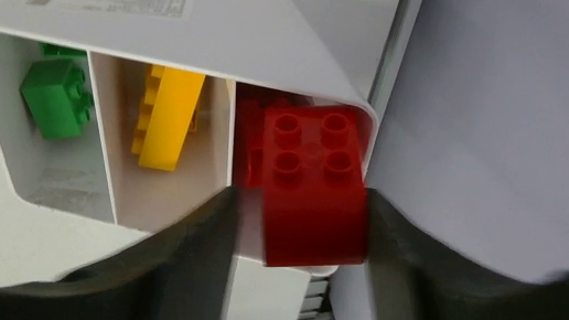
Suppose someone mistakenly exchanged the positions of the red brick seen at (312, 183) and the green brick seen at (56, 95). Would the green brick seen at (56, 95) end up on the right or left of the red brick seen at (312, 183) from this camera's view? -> right
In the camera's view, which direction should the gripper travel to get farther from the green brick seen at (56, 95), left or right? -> right
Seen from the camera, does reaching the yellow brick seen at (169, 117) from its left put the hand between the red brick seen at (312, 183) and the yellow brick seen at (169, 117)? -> no
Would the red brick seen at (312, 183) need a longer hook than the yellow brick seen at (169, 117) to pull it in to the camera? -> no
